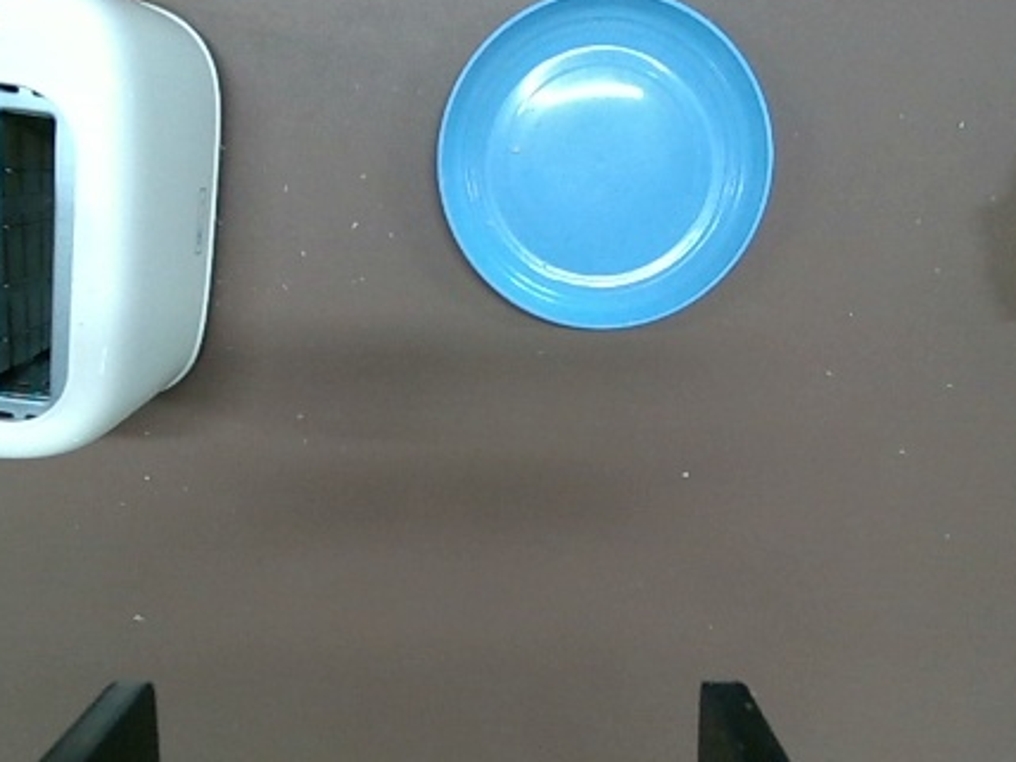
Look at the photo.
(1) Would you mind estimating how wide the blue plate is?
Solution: approx. 7.7 inches
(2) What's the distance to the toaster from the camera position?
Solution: approx. 15.4 inches
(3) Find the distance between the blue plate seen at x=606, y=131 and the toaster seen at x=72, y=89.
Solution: approx. 11.8 inches
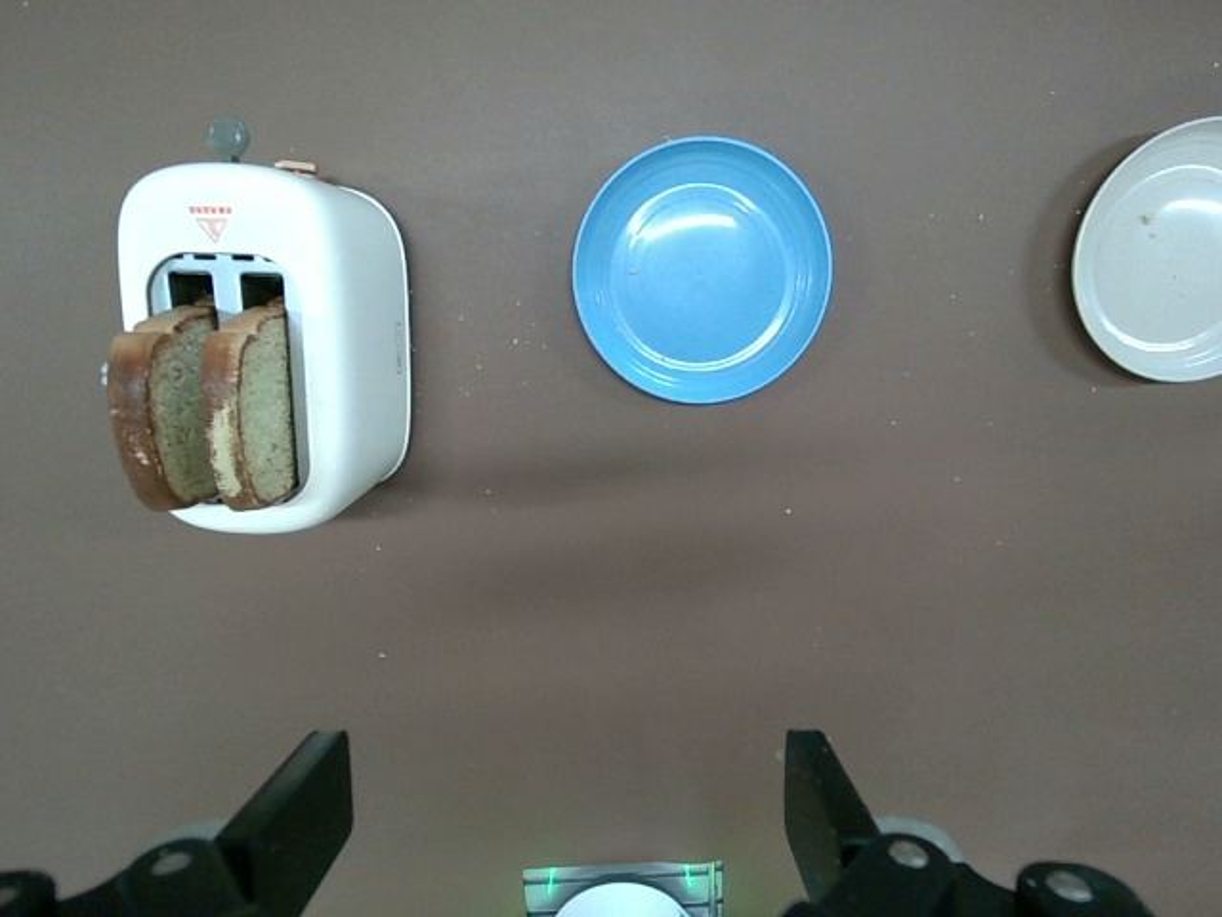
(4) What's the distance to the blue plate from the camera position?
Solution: approx. 22.7 inches
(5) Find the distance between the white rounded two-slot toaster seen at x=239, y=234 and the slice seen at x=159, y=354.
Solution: approx. 3.5 inches
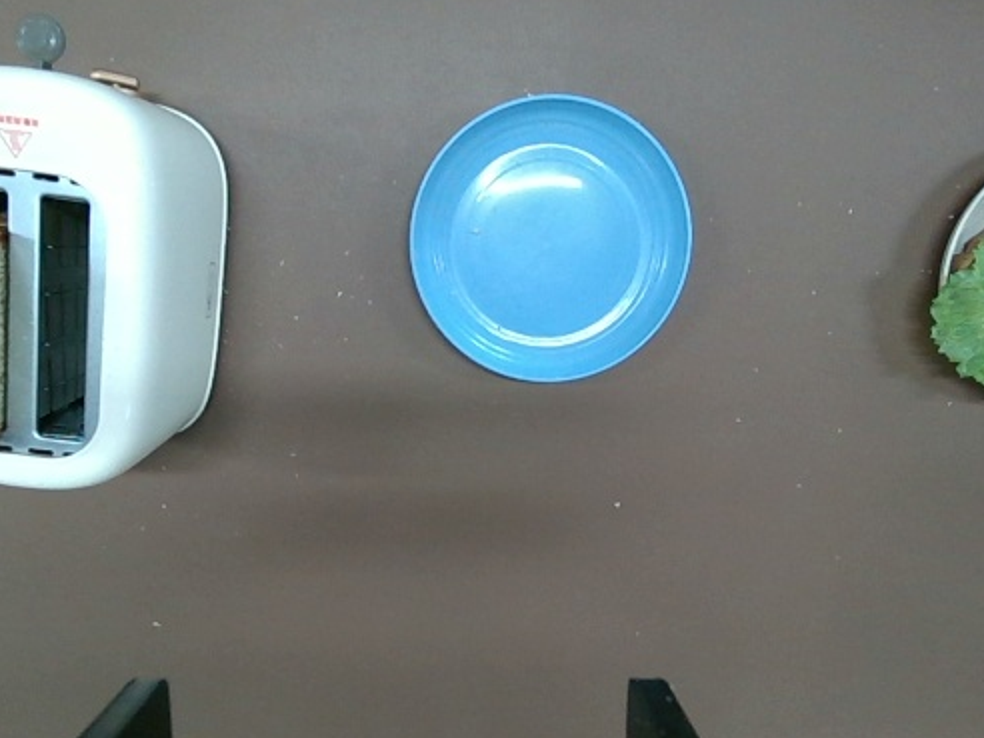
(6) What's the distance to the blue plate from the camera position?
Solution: approx. 21.9 inches
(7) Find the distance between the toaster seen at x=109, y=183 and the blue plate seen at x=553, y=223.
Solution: approx. 11.7 inches
